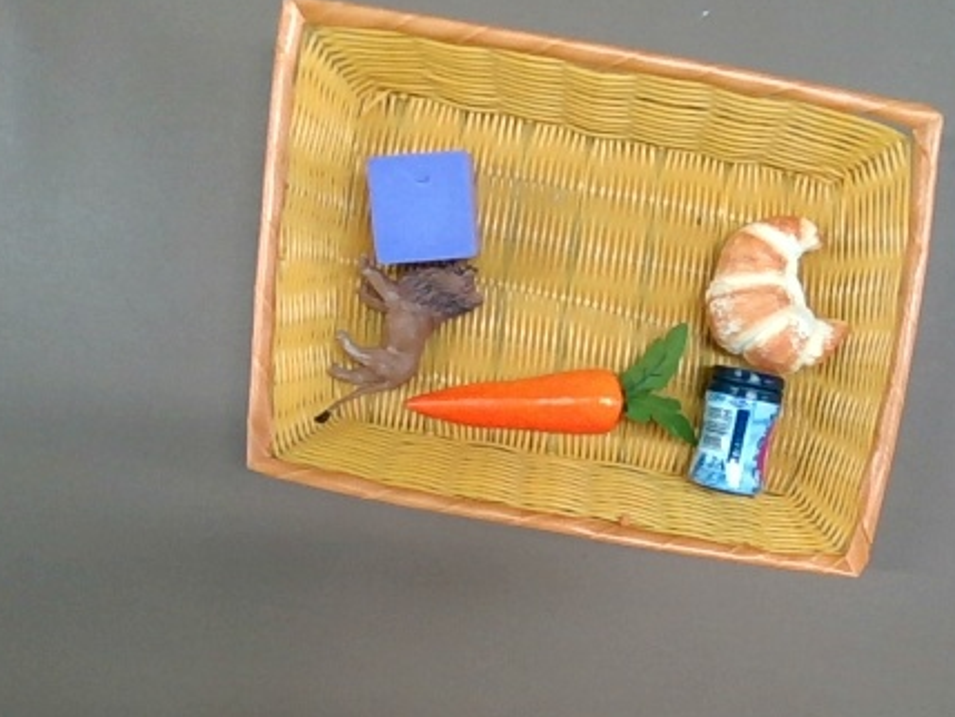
the brown wicker basket, width Approx. 0.394 m.
At what distance from the camera does the brown wicker basket appear? Approx. 0.563 m.
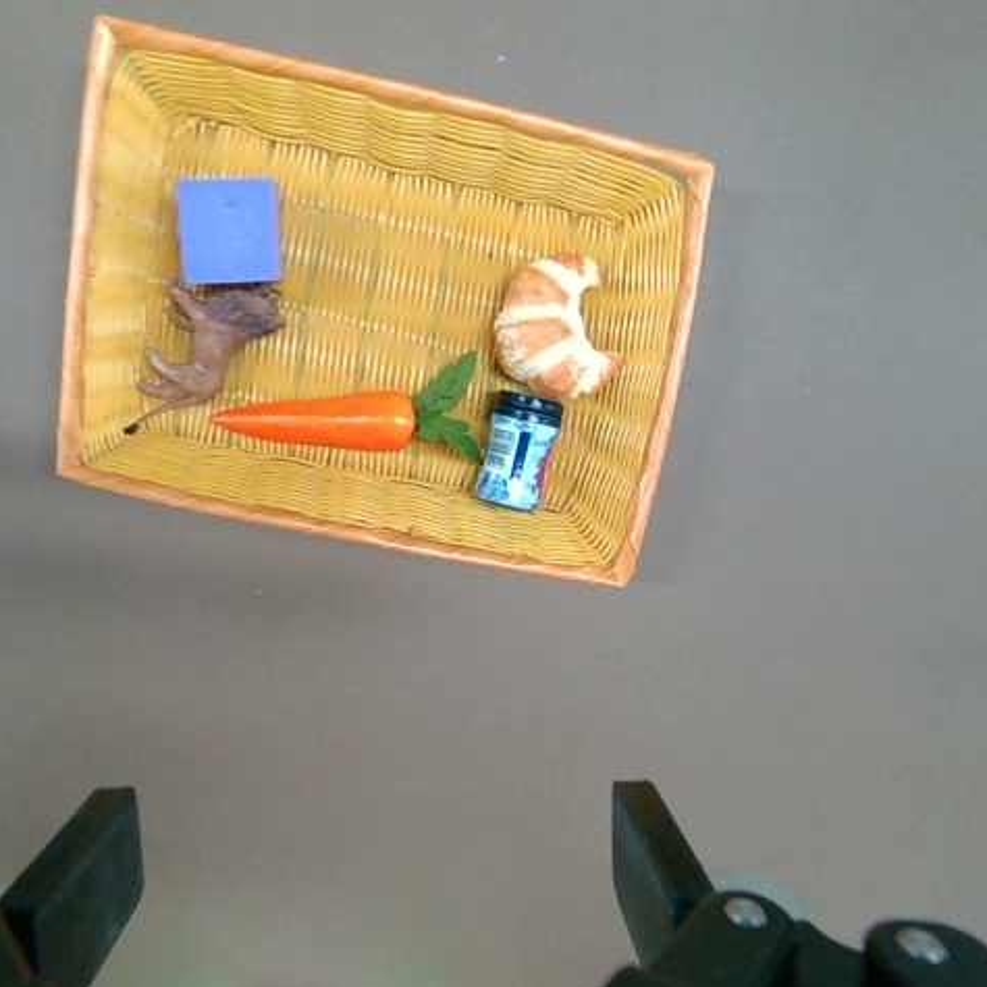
At what distance from the camera does the brown wicker basket appear? Approx. 0.560 m.
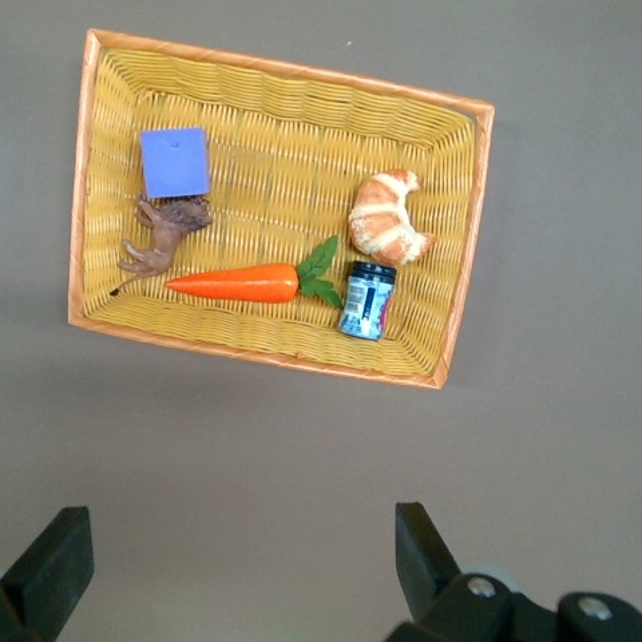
At what distance from the camera does the brown wicker basket appear? Approx. 0.550 m.
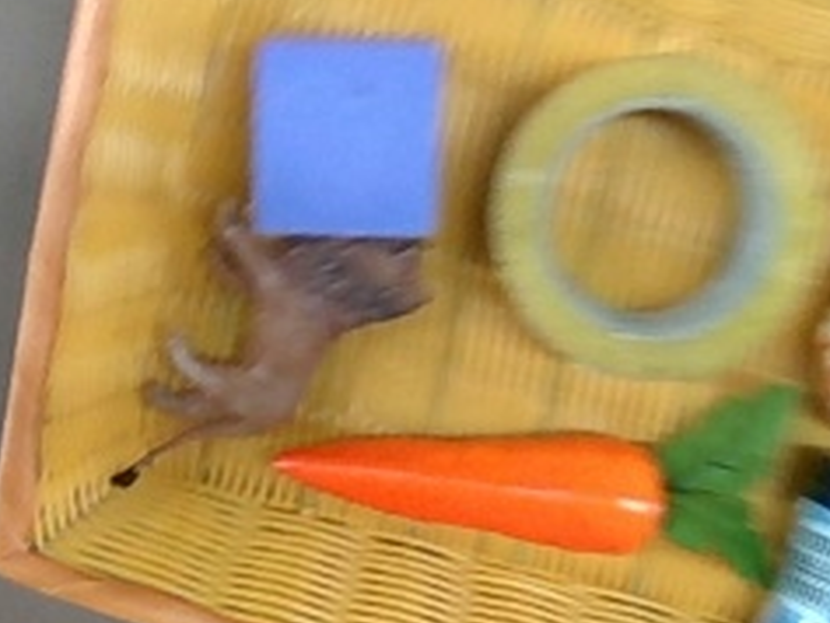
At what distance from the camera does the tape appear? Approx. 0.496 m.
